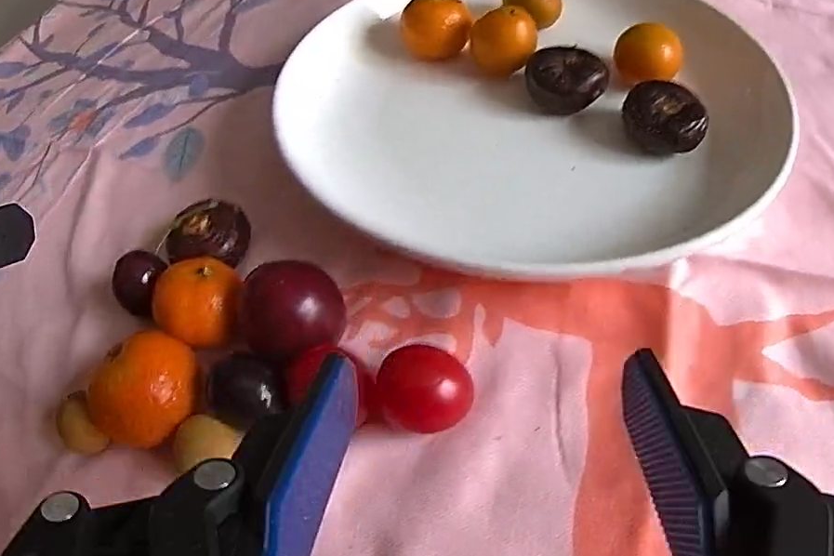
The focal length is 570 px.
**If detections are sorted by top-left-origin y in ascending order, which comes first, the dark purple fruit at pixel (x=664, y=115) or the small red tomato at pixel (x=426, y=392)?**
the dark purple fruit

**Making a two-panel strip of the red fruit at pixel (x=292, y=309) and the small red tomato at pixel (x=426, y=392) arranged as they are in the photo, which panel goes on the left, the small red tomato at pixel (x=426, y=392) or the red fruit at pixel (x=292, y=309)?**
the red fruit

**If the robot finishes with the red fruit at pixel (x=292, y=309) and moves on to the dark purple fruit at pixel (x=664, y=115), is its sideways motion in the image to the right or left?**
right

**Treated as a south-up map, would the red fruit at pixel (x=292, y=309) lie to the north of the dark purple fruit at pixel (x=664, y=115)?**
yes

